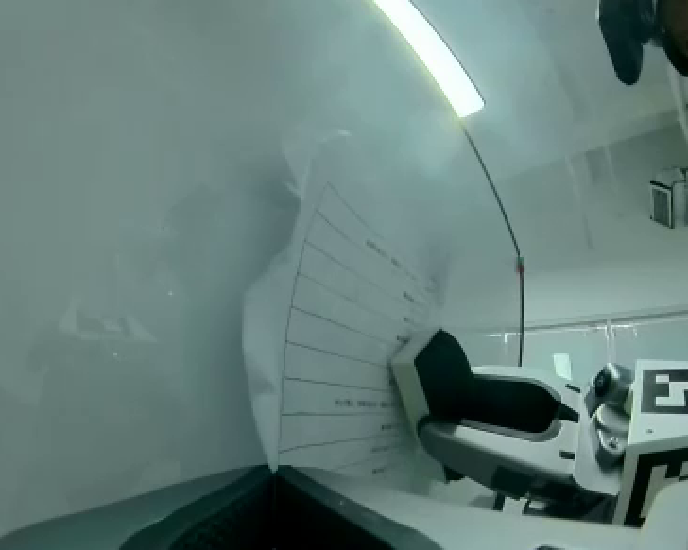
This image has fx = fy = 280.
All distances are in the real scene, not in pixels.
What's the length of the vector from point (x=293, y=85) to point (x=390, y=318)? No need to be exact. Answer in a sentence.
Measured point to point, point (x=293, y=85) and point (x=390, y=318) are 0.18 m apart.
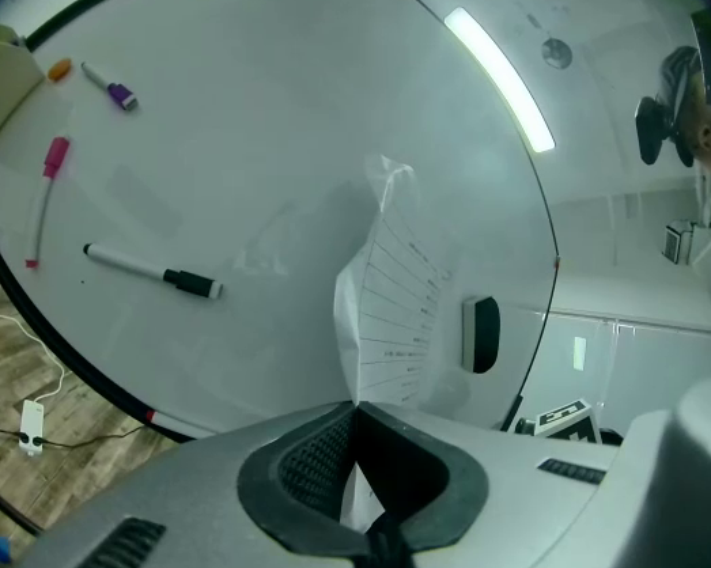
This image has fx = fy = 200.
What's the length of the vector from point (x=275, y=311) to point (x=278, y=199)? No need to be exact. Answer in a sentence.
Measured point to point, point (x=275, y=311) and point (x=278, y=199) are 0.10 m apart.
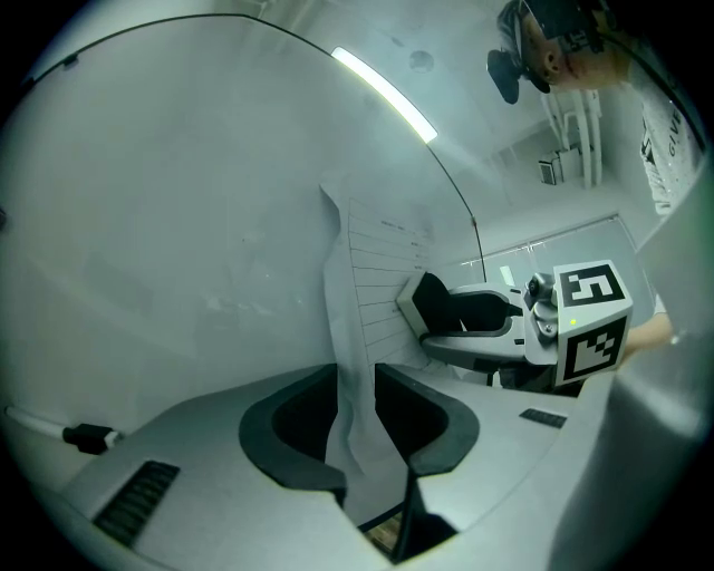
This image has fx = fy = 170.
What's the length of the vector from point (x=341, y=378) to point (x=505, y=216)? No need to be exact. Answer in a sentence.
Measured point to point, point (x=341, y=378) and point (x=505, y=216) are 2.48 m apart.
